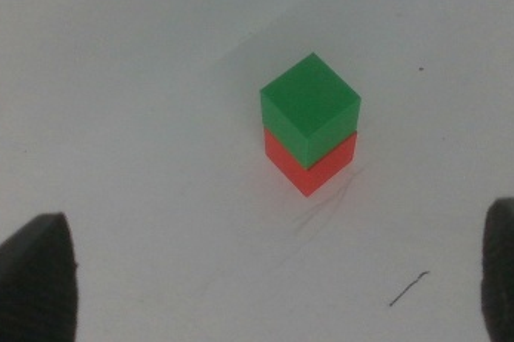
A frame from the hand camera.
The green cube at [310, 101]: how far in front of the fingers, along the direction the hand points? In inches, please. 12.0 inches
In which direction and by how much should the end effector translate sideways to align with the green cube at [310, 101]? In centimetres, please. 2.8 centimetres right
